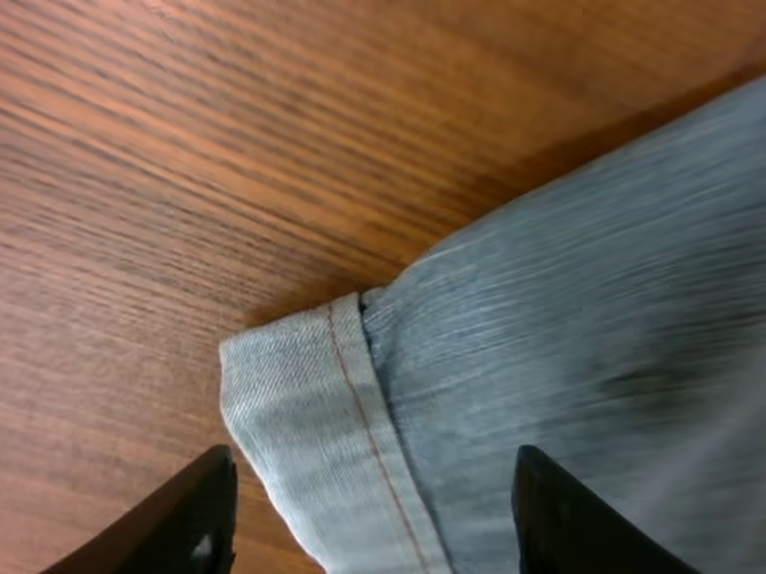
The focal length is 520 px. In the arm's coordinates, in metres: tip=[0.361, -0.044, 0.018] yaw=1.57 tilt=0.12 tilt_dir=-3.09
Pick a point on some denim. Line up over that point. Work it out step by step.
Denim: at (639, 327)
Going straight down, the gripper lands at: (375, 405)
Offset right in the picture: about 0.058 m
Offset up in the picture: about 0.018 m
Picture right, in the arm's axes = (cos(yaw), sin(yaw)) = (cos(1.57), sin(1.57)) = (0.001, 1.000)
Picture up, in the arm's axes = (-sin(yaw), cos(yaw)) = (-1.000, 0.001)
Move = offset right * picture right + offset up * picture up = 0.058 * (0.001, 1.000) + 0.018 * (-1.000, 0.001) = (-0.018, 0.058) m
Goal = tip + move = (0.361, -0.044) + (-0.018, 0.058) = (0.343, 0.014) m
Distance to move = sqrt((-0.018)^2 + 0.058^2) = 0.061 m
Lined up before the move (within 0.02 m)? 0.061 >= 0.02, so no
